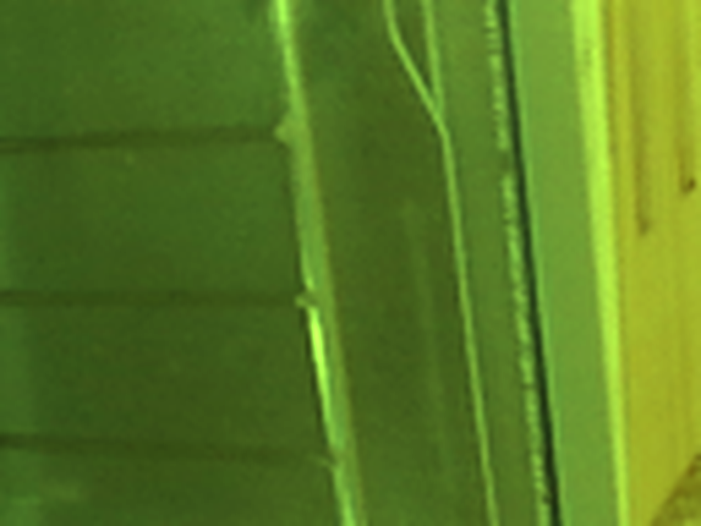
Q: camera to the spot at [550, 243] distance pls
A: 22.4 cm
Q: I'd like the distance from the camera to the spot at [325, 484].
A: 18.9 cm
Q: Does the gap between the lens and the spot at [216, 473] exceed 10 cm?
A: yes
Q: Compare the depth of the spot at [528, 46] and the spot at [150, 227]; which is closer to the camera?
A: the spot at [150, 227]
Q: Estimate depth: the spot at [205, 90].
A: 17.7 cm
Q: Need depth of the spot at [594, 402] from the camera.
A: 23.2 cm
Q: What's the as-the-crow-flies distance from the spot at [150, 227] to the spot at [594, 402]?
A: 7.6 cm
